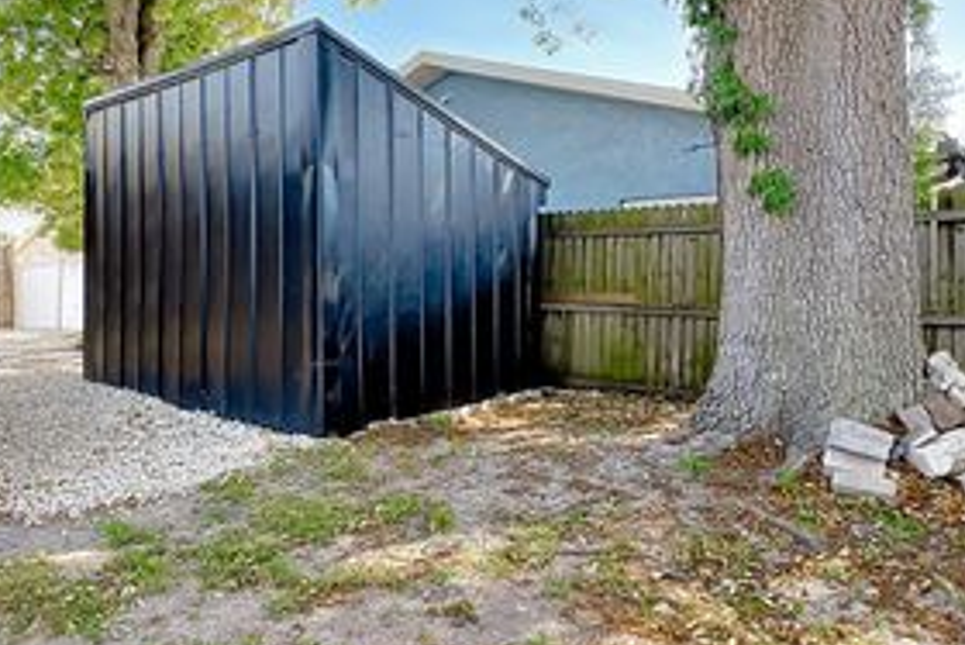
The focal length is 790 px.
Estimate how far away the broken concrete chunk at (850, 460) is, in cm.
342.4
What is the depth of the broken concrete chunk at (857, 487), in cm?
331.8
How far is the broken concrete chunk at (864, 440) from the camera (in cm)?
346.5
